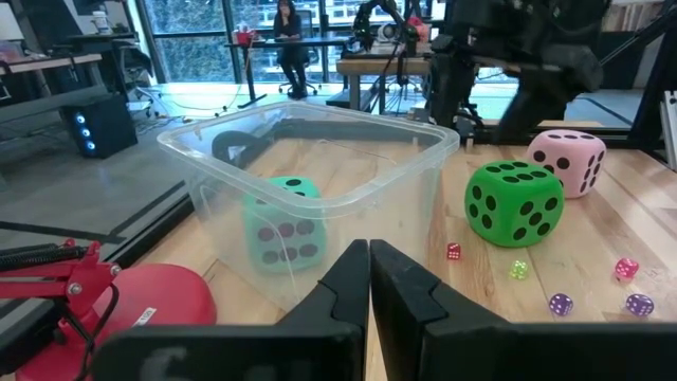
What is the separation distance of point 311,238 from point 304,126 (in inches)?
9.35

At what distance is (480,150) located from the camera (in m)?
0.671

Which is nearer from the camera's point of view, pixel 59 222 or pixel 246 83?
pixel 59 222

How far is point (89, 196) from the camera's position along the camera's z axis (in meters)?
2.487

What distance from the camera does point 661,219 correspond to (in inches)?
16.96

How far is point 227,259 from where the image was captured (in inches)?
15.08

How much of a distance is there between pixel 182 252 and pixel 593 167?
0.555m

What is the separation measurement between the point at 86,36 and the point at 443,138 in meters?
4.395

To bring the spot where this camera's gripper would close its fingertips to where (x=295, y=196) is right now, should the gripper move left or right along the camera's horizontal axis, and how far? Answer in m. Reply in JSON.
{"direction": "left", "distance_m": 0.039}

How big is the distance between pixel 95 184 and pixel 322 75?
2978mm

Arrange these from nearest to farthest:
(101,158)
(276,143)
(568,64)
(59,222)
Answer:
(568,64) → (276,143) → (59,222) → (101,158)

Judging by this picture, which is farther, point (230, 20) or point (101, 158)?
point (230, 20)

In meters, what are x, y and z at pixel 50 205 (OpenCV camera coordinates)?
(-2.052, 0.085, 2.392)

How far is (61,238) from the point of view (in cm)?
201.2

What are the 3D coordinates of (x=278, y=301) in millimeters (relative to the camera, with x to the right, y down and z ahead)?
(-59, 102, 327)

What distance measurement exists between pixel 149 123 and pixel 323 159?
4351mm

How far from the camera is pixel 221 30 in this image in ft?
14.980

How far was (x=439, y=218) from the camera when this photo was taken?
1.506ft

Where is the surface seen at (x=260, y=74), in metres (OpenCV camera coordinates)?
(-1.100, -1.640, 4.703)

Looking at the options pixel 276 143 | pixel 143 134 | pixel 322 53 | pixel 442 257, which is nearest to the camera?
pixel 442 257

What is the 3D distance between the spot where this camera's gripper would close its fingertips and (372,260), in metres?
0.020

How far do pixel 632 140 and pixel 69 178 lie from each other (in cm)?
352.1

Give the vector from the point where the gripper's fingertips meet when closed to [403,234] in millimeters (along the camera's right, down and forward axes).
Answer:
(45, 17, 193)

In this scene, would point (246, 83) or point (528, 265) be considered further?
point (246, 83)

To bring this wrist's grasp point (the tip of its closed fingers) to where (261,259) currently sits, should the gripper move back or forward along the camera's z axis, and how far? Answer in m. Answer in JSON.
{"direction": "forward", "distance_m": 0.202}

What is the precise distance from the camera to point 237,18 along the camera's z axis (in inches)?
175.43

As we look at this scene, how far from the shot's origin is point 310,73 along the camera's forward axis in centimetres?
463.5
